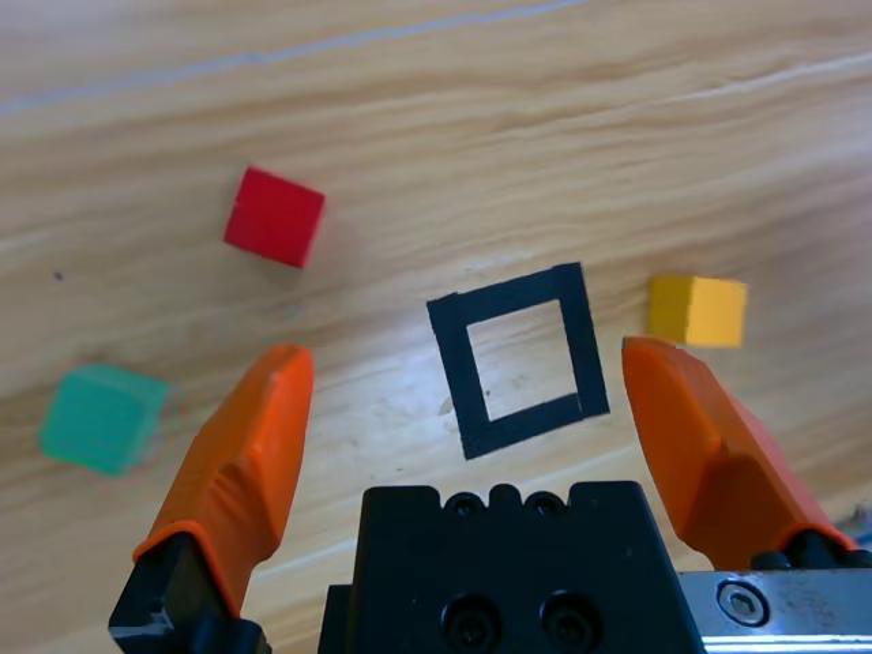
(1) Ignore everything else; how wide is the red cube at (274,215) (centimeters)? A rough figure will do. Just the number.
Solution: 4
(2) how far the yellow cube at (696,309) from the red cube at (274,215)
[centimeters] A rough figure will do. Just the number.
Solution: 24
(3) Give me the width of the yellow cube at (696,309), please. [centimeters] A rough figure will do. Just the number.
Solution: 4
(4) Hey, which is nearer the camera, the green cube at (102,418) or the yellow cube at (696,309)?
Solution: green cube
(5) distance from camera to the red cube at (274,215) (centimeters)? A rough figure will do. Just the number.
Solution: 26
